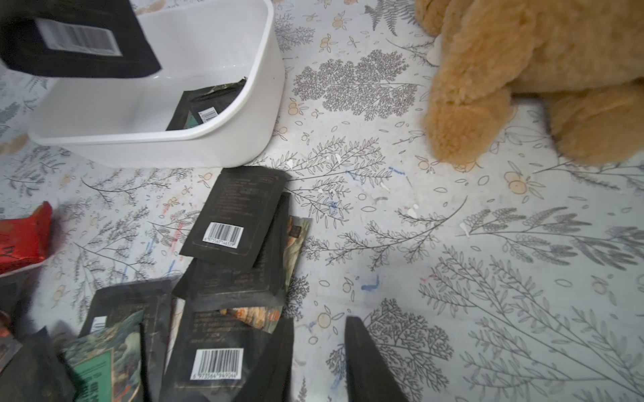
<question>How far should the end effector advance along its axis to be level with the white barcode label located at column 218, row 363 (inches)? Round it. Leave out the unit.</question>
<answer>1</answer>
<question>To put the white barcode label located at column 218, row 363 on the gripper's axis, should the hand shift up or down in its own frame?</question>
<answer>down</answer>
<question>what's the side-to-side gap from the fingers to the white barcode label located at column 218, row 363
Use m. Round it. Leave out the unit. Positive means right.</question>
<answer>-0.07</answer>
